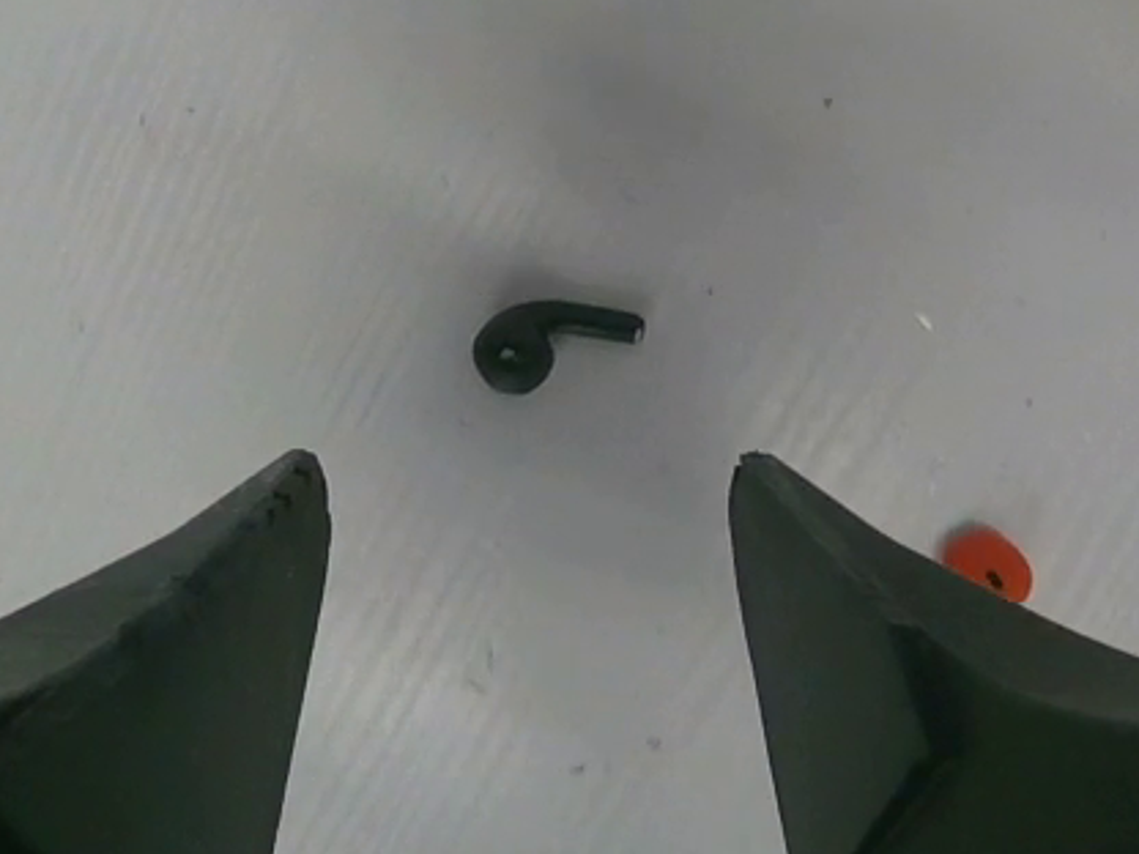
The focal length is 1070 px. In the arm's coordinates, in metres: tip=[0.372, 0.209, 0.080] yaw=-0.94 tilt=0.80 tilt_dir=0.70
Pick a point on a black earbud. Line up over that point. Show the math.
Black earbud: at (516, 346)
Spot straight below the gripper: (553, 409)
Gap right in the picture ≈ -0.006 m
Gap up in the picture ≈ 0.013 m
Picture right, in the arm's axes = (cos(yaw), sin(yaw)) = (cos(-0.94), sin(-0.94)) = (0.590, -0.808)
Picture up, in the arm's axes = (-sin(yaw), cos(yaw)) = (0.808, 0.590)
Move = gap right × picture right + gap up × picture up = -0.006 × (0.590, -0.808) + 0.013 × (0.808, 0.590) = (0.007, 0.013) m
Target = tip + move = (0.372, 0.209) + (0.007, 0.013) = (0.379, 0.222) m
Length of the move = √(0.007² + 0.013²) = 0.015 m
Lined up before the move (within 0.02 m)? 0.015 < 0.02, so yes
